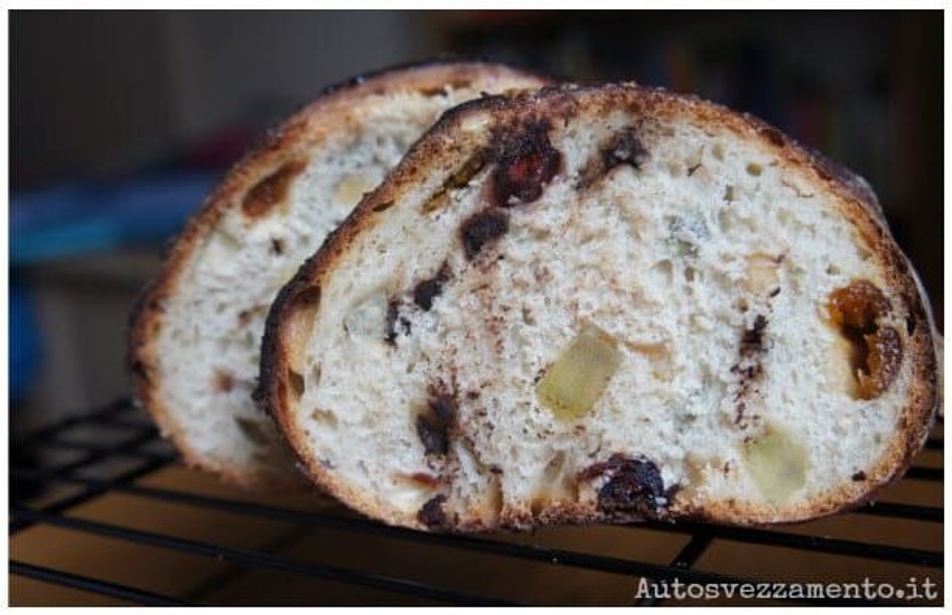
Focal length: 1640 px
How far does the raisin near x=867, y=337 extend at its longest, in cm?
2.1 centimetres
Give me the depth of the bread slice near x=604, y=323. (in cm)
30.1 centimetres
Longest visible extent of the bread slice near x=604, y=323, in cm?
12.1 centimetres
